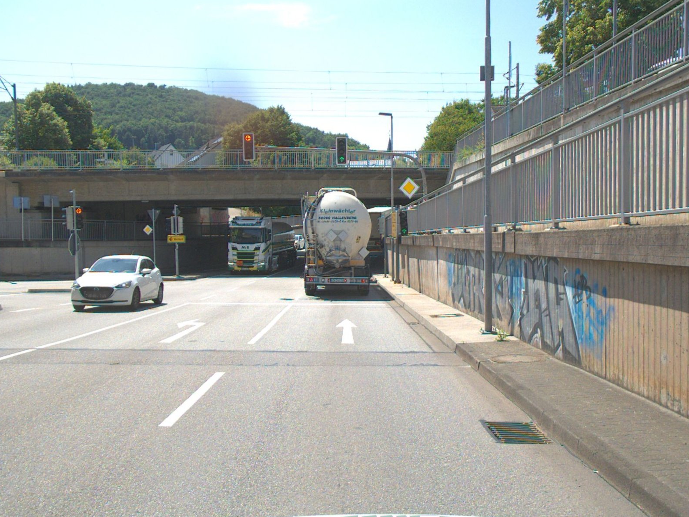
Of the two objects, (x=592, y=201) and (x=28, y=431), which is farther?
(x=592, y=201)

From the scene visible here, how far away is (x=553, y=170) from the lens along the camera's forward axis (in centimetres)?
999

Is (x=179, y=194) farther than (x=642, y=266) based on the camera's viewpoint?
Yes

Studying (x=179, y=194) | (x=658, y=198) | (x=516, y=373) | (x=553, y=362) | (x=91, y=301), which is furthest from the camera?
(x=179, y=194)

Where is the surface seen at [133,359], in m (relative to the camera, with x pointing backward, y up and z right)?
(-10.42, -1.41, -3.11)

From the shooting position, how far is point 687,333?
6.01 m

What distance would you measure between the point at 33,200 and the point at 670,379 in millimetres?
45514

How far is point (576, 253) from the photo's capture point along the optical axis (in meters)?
8.45

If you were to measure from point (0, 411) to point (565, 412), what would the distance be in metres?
5.49

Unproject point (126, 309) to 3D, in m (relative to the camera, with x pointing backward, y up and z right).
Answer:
(-20.32, -1.39, -6.25)

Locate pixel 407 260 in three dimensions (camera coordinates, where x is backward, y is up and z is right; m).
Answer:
(-30.30, -0.07, 2.72)

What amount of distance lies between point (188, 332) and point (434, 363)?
6.04 m

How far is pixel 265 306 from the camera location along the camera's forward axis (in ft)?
70.6

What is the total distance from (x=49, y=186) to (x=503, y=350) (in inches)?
1639

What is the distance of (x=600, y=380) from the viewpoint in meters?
7.75

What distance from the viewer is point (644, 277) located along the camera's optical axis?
6.82m

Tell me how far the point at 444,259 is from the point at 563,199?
1065 centimetres

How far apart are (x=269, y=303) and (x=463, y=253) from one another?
772 cm

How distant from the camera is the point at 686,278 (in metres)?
6.01

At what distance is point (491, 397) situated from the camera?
25.3 feet

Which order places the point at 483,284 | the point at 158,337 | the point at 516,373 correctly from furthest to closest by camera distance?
the point at 483,284 > the point at 158,337 > the point at 516,373

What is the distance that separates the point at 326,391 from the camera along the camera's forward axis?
27.0 feet

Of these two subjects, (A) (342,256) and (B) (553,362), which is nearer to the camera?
(B) (553,362)
